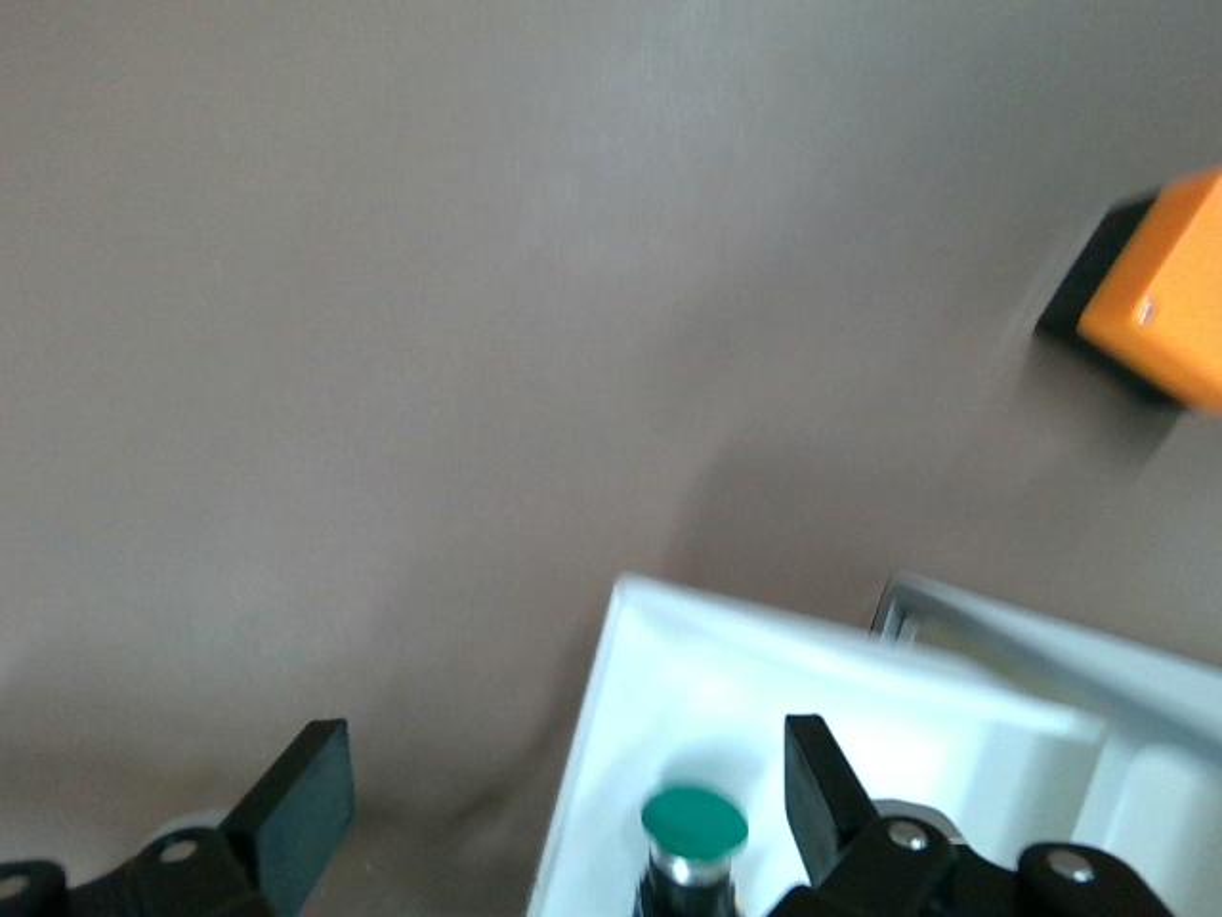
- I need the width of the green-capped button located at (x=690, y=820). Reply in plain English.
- The green-capped button located at (x=690, y=820) has a width of 3.1cm.
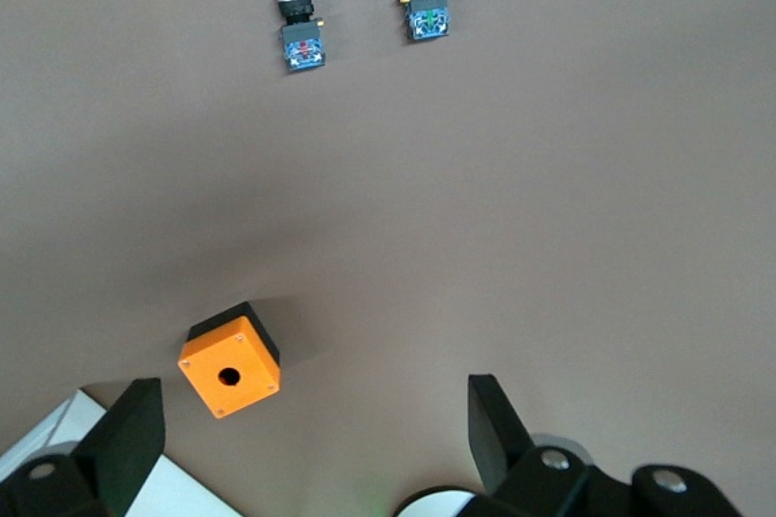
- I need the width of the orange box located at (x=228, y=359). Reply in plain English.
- The orange box located at (x=228, y=359) has a width of 8.8cm.
